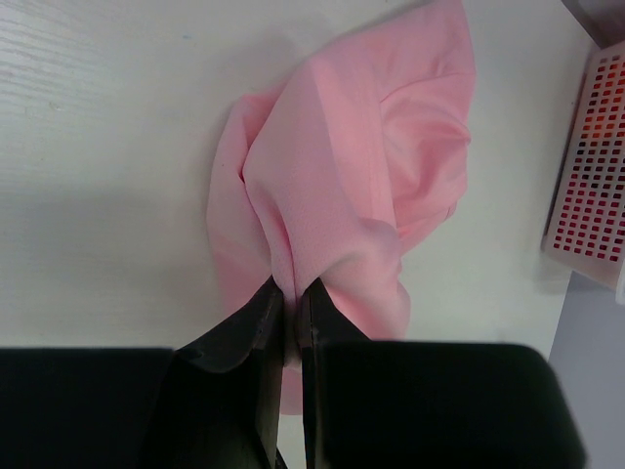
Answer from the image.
how far away is the spot at pixel (x=435, y=222) from the camera in this shot
In centimetres, please.
Answer:
Its depth is about 31.8 centimetres.
Give me the range from the camera to the spot at pixel (x=449, y=136). In centimetres, please.
Answer:
It's 28.4 centimetres away.
Now determine: the spot at pixel (x=427, y=309) or the spot at pixel (x=74, y=67), which is farther from the camera?
Answer:
The spot at pixel (x=427, y=309) is deeper.
How far is the spot at pixel (x=129, y=81) from me, looking through this camera? In centimetres, please.
Answer:
18.4 centimetres or so.
From where this photo was taken, how far away is the spot at pixel (x=428, y=149)? In centimetres, please.
Answer:
I'd estimate 28.5 centimetres.
what's the real distance the spot at pixel (x=422, y=288) to the spot at pixel (x=129, y=81)
In centimetres, please.
Answer:
Around 30.2 centimetres, point to point.
27 centimetres — is the spot at pixel (x=422, y=288) closer than that to the camera?
Answer:
no
